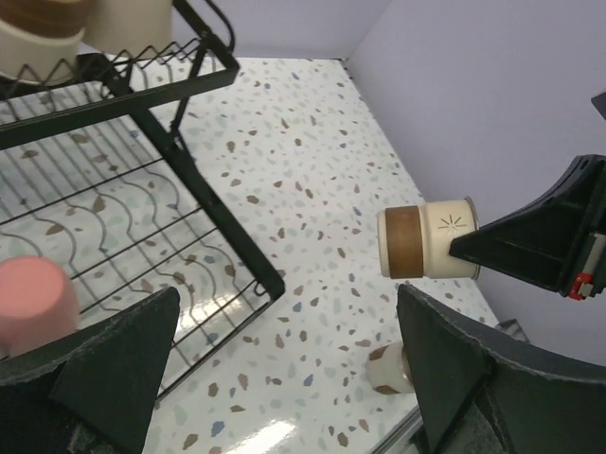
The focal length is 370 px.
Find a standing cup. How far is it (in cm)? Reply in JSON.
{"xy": [386, 369], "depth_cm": 51.8}
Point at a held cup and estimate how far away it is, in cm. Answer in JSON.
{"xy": [426, 242], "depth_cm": 31.8}
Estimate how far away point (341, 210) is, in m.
0.679
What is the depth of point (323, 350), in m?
0.536
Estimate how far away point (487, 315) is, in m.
0.756
